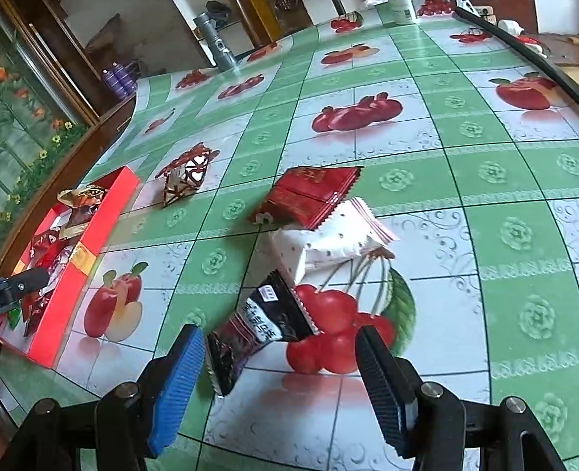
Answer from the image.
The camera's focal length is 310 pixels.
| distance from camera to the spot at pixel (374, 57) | 35cm |
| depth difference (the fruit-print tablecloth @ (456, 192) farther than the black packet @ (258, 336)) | 3cm |
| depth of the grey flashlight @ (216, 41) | 57cm |
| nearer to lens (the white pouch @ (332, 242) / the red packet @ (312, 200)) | the white pouch |
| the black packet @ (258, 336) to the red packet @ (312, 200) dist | 8cm |
